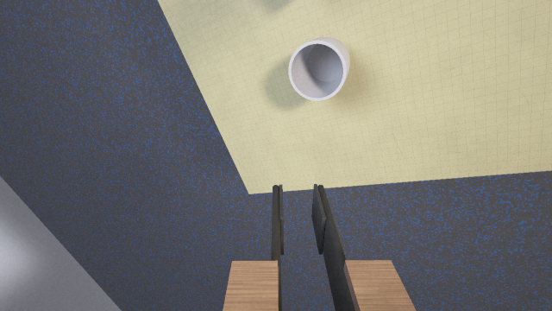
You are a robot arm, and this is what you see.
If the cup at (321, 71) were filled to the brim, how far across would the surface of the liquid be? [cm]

5.4

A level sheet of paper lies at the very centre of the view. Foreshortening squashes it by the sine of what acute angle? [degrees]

53

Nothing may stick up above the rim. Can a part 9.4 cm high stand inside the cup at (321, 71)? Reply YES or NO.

NO

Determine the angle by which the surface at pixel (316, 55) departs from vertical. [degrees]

90

